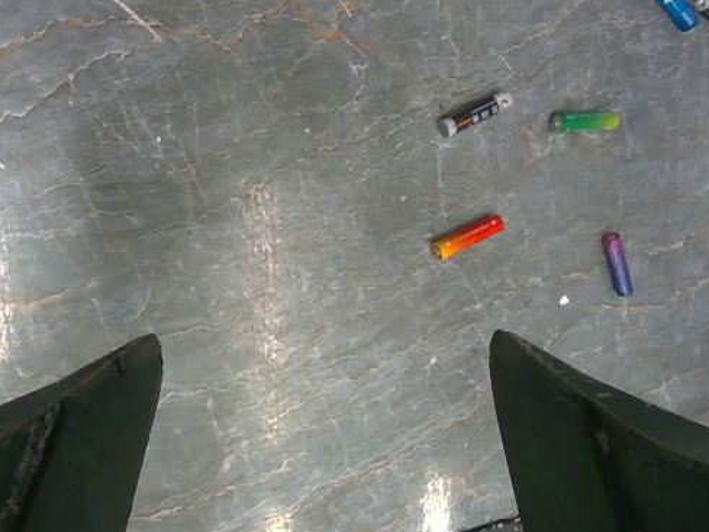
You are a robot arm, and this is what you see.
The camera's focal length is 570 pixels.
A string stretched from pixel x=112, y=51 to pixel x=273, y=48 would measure 6.9 cm.
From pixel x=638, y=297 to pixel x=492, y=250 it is 13.2 cm.
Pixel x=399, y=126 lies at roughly 29.1 cm from the camera.
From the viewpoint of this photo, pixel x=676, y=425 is 8.7 cm away.
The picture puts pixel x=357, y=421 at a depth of 31.6 cm.
